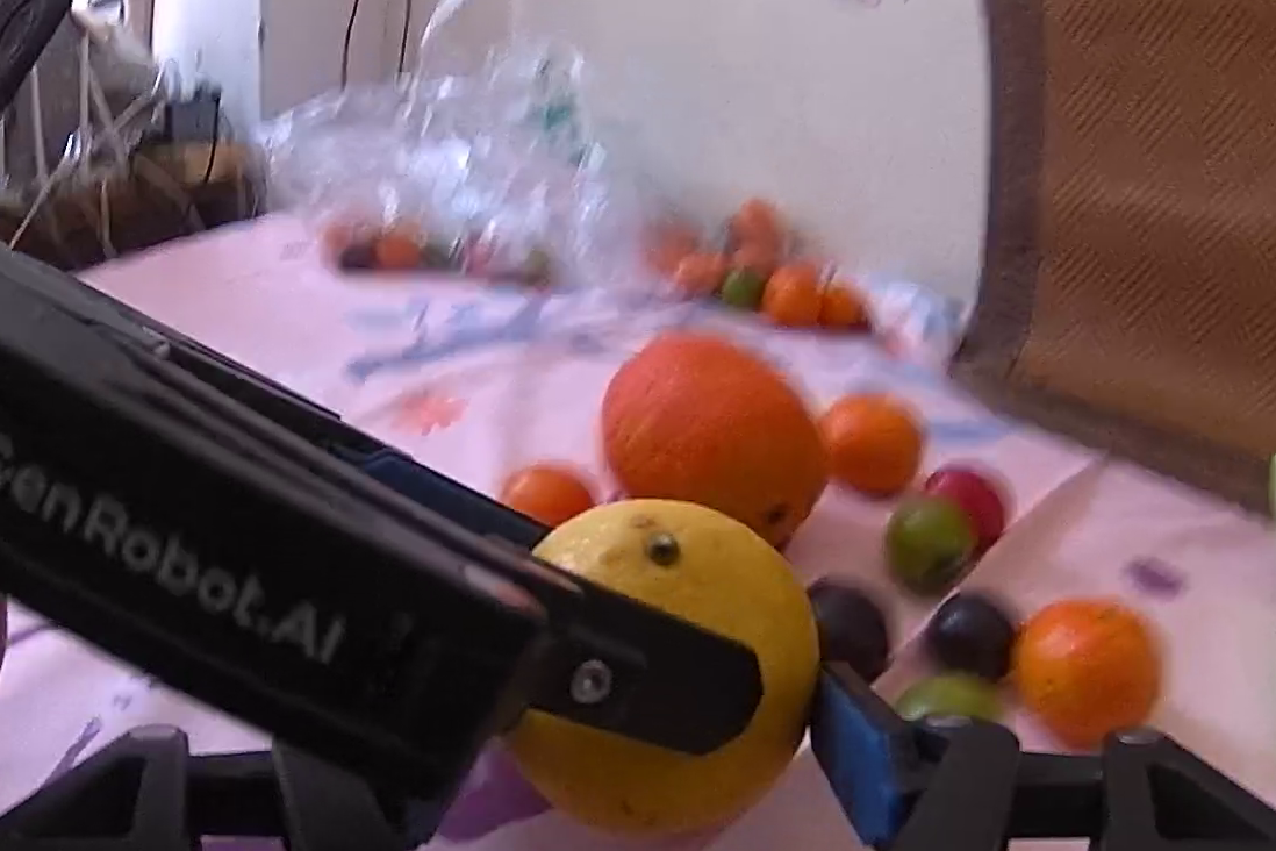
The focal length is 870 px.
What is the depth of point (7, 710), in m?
0.21
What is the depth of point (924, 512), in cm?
27.1
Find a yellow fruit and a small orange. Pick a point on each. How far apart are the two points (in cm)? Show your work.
Yellow fruit: pixel (723, 580), depth ~ 12.4 cm
Small orange: pixel (872, 434), depth ~ 30.8 cm
Offset in the image plane ~ 7.8 cm
Depth offset = 30.8 - 12.4 = 18.4 cm
Straight-line distance = sqrt(offset in the image plane**2 + depth offset**2) = sqrt(7.8**2 + 18.4**2) = 20.0 cm
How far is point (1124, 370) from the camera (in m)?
0.43
